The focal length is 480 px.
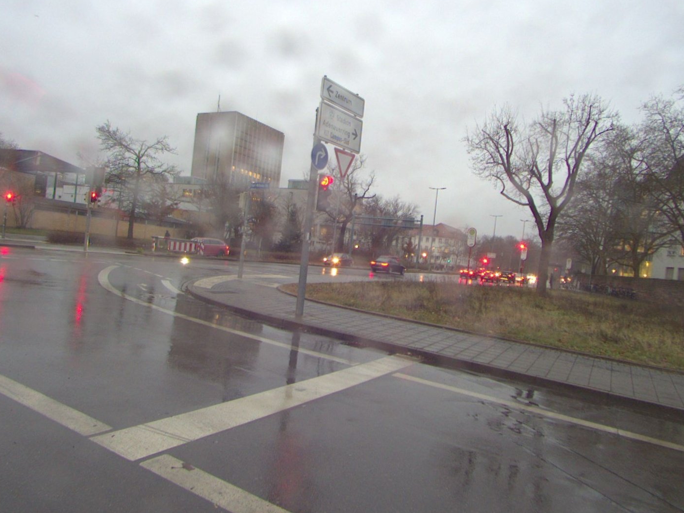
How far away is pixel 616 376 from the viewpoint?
8.42 m

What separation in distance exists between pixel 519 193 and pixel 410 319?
618 inches

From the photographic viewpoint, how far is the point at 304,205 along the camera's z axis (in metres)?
11.3

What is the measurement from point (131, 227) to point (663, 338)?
2137 inches

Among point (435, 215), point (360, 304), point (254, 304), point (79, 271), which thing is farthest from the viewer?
point (435, 215)

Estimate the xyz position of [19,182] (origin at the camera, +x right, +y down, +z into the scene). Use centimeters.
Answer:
(-2903, -646, 4233)

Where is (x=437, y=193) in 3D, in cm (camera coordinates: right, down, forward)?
(1428, -910, 7352)

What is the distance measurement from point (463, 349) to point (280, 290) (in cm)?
750

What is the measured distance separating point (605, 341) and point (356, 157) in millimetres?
7077

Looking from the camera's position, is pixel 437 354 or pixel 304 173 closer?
pixel 437 354

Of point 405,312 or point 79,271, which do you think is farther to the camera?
point 79,271

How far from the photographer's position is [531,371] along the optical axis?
812 centimetres

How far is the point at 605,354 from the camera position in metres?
10.1

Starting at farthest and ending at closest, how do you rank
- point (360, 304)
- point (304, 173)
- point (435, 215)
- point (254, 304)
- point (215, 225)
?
point (215, 225), point (435, 215), point (360, 304), point (254, 304), point (304, 173)

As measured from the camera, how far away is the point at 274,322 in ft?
34.2

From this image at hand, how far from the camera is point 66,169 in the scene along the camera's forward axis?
244ft

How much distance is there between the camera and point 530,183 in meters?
25.0

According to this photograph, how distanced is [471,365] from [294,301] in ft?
19.9

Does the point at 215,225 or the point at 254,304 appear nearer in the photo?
the point at 254,304

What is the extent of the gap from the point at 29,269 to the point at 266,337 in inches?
361

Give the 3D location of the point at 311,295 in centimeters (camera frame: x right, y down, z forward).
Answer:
(-93, 112, 1458)

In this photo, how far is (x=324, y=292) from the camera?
1547 centimetres

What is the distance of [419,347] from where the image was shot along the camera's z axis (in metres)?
8.99
